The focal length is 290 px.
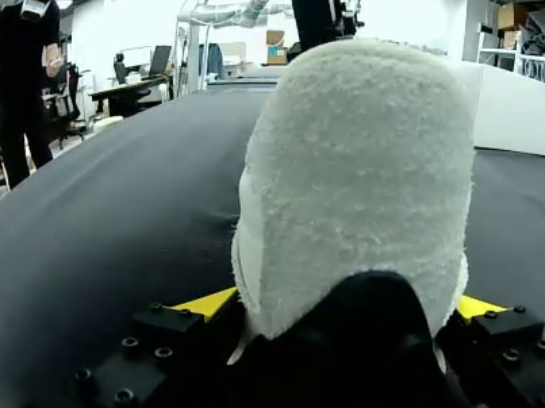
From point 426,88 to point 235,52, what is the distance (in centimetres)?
462.0

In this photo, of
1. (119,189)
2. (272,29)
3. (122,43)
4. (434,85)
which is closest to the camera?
(434,85)

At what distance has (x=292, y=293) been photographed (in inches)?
2.83

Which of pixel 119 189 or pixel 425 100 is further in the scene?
pixel 119 189

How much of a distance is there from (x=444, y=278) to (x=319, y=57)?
6.7 centimetres

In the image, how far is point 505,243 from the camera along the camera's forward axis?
160mm

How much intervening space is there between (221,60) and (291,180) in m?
3.79

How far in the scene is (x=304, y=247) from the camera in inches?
2.68

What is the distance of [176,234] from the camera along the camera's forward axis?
19.4 centimetres

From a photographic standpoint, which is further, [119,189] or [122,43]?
[122,43]

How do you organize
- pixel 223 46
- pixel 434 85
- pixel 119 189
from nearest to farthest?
pixel 434 85 → pixel 119 189 → pixel 223 46

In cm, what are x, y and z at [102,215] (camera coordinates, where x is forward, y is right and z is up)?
(21.6, -15.1, -1.1)

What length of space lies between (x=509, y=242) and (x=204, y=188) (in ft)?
0.86

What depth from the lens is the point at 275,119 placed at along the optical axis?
67 millimetres

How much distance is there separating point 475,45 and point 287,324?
535.4cm

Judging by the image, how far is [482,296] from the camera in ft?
0.41

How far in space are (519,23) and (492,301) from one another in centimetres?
492.8

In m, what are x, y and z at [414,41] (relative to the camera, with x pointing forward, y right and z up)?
(3.685, 2.206, 2.721)

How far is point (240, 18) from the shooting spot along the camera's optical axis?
4.945ft

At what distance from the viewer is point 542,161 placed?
1.056 feet

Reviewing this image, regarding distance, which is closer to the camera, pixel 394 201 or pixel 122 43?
pixel 394 201

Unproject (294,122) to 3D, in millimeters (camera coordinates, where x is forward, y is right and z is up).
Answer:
(64, 5, 19)

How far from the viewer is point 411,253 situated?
6.3cm
